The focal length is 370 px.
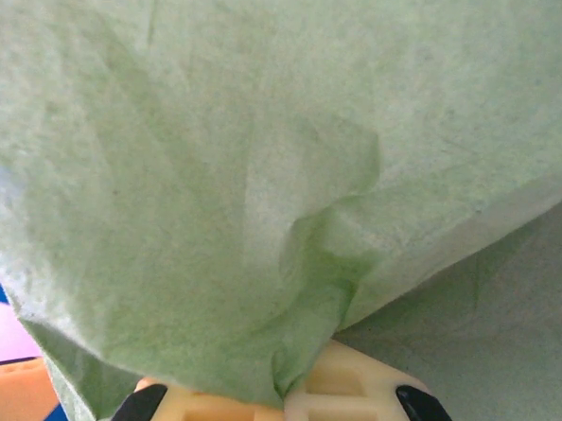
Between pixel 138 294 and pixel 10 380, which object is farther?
pixel 10 380

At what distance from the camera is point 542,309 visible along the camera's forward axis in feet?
0.324

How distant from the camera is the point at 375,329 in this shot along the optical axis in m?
0.100

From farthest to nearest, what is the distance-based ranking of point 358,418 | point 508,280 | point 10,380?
point 10,380 > point 508,280 > point 358,418

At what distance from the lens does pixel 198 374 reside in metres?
0.066

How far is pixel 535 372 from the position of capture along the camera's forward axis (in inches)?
3.91

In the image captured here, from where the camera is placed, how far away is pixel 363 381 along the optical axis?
0.067 meters

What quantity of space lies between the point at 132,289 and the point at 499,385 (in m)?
0.098

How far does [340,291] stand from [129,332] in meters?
0.040

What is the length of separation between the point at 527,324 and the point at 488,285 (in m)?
0.016

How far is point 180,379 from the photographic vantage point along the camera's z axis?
0.063m

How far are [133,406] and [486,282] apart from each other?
0.088 meters

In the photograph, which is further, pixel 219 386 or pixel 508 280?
pixel 508 280

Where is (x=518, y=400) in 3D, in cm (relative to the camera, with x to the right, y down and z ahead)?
(6.4, 5.1, 10.0)

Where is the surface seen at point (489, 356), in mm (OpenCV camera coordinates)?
(57, 40, 100)

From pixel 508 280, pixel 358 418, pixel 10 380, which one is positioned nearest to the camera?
pixel 358 418

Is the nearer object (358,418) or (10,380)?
(358,418)

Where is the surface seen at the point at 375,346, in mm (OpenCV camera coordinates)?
(25, 36, 99)

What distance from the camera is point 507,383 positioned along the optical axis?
100 millimetres

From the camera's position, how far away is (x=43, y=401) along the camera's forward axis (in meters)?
0.249

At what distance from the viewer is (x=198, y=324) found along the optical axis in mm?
68

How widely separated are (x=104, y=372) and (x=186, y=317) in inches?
1.36

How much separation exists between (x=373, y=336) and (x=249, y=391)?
0.048 metres
